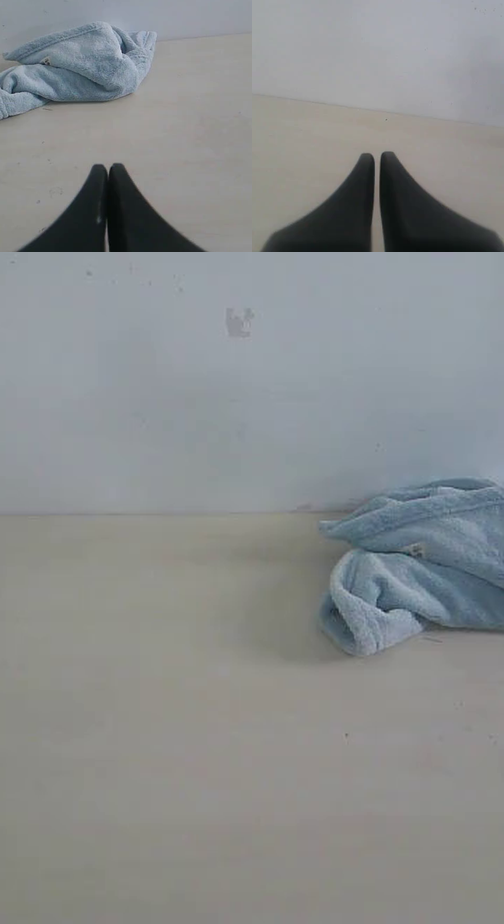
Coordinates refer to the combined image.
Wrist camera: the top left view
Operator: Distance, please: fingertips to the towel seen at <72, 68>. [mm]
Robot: Something like 374 millimetres.
